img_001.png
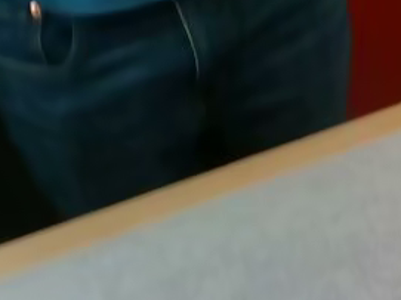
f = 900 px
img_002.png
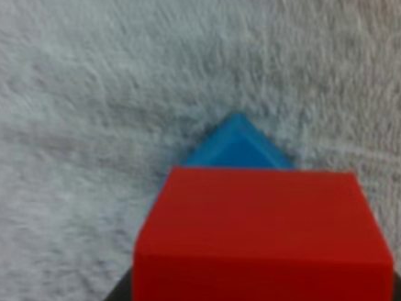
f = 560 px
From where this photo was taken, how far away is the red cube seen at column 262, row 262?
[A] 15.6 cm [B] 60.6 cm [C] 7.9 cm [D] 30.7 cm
C
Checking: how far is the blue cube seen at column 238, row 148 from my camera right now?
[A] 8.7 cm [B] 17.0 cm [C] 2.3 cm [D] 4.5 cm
B
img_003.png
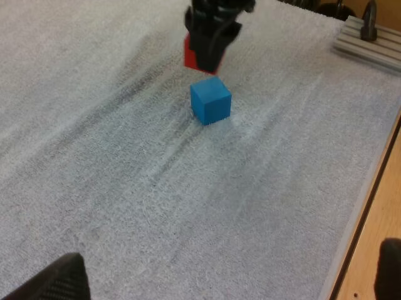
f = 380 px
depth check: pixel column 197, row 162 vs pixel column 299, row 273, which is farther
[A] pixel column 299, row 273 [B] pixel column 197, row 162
B
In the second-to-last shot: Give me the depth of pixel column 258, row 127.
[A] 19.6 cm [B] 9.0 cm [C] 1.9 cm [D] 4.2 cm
A
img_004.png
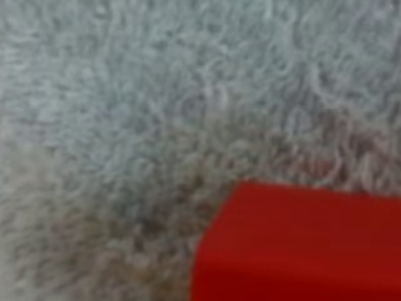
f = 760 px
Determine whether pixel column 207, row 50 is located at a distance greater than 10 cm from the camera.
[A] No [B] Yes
B
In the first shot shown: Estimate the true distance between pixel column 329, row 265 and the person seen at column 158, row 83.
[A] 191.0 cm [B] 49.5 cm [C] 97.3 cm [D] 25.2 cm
D
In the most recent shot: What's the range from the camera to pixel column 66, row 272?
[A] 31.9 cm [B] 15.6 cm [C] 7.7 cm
B
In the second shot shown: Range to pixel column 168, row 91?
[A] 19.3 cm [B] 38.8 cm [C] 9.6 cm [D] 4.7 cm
A
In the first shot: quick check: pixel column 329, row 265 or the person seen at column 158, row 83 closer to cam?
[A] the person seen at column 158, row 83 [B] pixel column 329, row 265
B
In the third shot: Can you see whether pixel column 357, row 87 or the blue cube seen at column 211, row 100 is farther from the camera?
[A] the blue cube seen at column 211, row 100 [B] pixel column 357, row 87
B
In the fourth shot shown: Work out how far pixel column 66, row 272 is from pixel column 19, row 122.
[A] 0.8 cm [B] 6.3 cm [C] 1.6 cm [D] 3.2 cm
D
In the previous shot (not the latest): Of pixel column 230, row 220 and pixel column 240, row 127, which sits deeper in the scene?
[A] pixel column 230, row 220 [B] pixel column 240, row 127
B
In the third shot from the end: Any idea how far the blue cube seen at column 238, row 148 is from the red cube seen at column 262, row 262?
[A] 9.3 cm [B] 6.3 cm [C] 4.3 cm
A
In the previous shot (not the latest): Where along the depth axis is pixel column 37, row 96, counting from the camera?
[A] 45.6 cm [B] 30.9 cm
A
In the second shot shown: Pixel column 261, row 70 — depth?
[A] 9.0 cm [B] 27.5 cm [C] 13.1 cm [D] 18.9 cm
D
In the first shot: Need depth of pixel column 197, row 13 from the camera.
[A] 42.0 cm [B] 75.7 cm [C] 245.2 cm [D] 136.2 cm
B
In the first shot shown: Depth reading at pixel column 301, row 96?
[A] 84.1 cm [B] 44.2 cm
A
